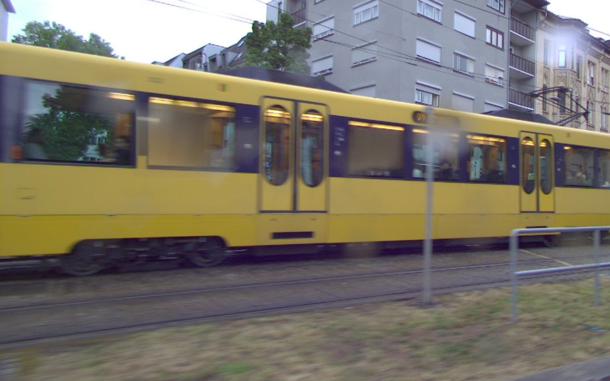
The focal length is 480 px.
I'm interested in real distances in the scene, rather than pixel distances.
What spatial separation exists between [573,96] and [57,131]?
4566cm

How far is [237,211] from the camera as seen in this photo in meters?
8.88

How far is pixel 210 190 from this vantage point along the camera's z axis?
8.63 metres

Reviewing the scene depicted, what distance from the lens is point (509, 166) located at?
39.8ft

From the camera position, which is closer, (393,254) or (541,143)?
(393,254)

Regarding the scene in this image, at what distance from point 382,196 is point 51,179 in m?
6.05

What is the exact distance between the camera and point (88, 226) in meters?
7.81

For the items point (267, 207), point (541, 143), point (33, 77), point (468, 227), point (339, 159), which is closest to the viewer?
point (33, 77)

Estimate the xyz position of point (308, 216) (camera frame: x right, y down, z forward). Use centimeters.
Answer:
(9, 49, 948)

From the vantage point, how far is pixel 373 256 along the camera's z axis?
397 inches

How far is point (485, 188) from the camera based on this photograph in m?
11.7

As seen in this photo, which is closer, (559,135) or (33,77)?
(33,77)

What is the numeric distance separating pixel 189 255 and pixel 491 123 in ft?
25.9

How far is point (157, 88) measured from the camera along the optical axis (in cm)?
825

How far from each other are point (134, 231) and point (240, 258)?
228 centimetres

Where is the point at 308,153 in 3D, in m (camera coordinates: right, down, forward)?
(0.08, -0.72, 9.89)

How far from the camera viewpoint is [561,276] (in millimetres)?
7318

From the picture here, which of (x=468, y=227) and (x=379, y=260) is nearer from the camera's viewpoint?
(x=379, y=260)

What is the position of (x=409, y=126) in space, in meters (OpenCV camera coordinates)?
(2.38, -1.38, 10.67)

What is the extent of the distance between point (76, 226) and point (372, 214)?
17.9ft

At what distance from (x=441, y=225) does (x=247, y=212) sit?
481cm

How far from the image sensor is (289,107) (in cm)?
929

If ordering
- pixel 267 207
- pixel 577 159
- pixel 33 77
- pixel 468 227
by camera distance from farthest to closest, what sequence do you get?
pixel 577 159 > pixel 468 227 > pixel 267 207 > pixel 33 77
